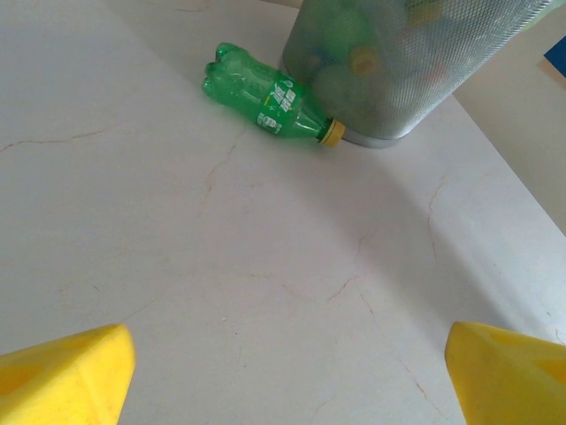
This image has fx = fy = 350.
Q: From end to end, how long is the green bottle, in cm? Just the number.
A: 15.9
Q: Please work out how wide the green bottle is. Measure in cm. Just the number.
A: 6.0
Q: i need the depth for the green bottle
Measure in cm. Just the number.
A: 36.2
